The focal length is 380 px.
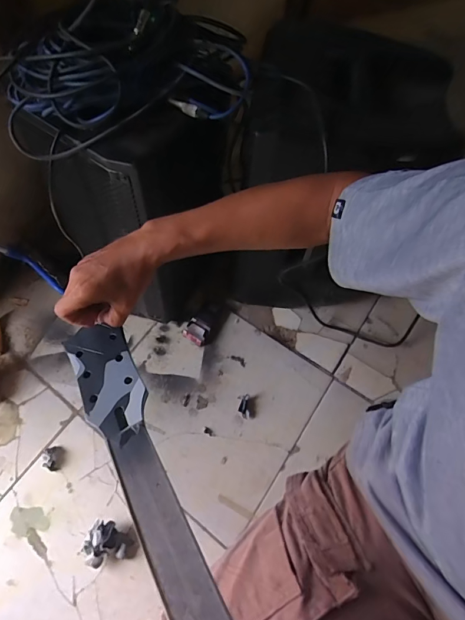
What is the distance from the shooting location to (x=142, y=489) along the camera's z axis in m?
0.361

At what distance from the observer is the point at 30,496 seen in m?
0.719

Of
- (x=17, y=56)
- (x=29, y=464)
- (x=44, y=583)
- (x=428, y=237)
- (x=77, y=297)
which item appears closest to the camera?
(x=428, y=237)

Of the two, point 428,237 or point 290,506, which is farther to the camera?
point 290,506

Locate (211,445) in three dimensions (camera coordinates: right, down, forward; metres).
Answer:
(-0.054, 0.272, 0.803)

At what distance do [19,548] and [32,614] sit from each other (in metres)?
0.102

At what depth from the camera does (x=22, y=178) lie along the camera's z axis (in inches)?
30.93

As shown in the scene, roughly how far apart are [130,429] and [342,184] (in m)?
0.336

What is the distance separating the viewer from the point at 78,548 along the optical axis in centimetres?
70.1

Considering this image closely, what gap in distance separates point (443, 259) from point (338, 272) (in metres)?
0.134

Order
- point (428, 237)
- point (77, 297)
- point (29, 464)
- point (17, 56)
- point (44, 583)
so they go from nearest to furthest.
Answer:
point (428, 237) → point (77, 297) → point (17, 56) → point (44, 583) → point (29, 464)

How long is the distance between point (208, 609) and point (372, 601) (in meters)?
0.215

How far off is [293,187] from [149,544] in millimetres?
374

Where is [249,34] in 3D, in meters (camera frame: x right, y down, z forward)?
(0.044, -0.913, 1.191)

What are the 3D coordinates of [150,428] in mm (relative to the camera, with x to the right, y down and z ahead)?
(-182, 242, 802)

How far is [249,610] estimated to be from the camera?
44.0cm

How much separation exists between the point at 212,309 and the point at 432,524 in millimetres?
603

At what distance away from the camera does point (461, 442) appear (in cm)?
30.9

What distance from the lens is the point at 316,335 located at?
92.9 cm

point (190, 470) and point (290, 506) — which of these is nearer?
point (290, 506)

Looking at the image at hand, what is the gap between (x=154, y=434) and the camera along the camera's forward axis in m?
0.797

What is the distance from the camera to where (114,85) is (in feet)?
1.401

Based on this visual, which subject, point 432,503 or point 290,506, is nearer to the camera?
point 432,503
